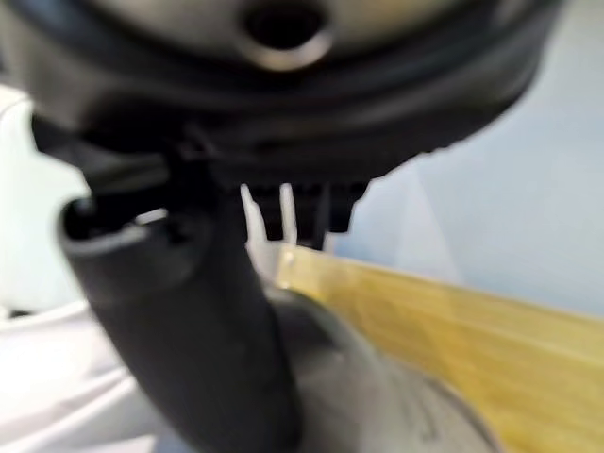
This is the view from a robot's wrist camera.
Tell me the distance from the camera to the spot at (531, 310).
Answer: Measured from the camera, the spot at (531, 310) is 13.8 centimetres away.
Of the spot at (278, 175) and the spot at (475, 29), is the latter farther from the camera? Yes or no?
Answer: no
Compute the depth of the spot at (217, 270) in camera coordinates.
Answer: The depth of the spot at (217, 270) is 6.3 centimetres.
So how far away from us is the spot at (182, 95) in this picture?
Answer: The camera's distance to the spot at (182, 95) comes out to 4.7 centimetres.
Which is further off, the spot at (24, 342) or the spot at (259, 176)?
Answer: Of the spot at (24, 342) and the spot at (259, 176), the more remote from the camera is the spot at (24, 342).
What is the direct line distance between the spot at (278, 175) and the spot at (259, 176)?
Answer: Taking depth into account, the spot at (278, 175) and the spot at (259, 176) are 0.5 centimetres apart.
